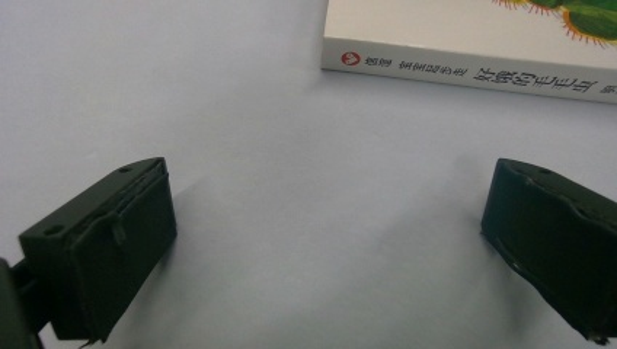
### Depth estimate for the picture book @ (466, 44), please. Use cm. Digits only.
11

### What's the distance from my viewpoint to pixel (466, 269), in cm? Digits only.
9

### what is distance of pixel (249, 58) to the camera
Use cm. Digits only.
12

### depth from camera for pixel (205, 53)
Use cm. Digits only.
12

